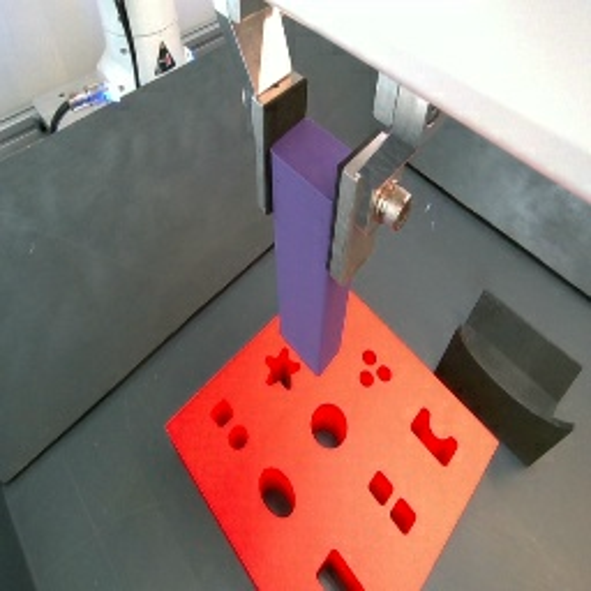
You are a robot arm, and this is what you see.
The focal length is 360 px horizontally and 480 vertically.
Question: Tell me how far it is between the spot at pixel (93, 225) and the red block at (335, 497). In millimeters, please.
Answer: Approximately 329mm.

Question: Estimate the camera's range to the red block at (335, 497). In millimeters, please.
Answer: It's 317mm away.

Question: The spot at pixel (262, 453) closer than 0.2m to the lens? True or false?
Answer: False

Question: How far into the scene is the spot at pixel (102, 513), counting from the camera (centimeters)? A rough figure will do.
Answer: The depth is 35cm.

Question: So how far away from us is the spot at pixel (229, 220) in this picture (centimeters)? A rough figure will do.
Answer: Looks like 48cm.

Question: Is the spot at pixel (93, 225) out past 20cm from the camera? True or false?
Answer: True

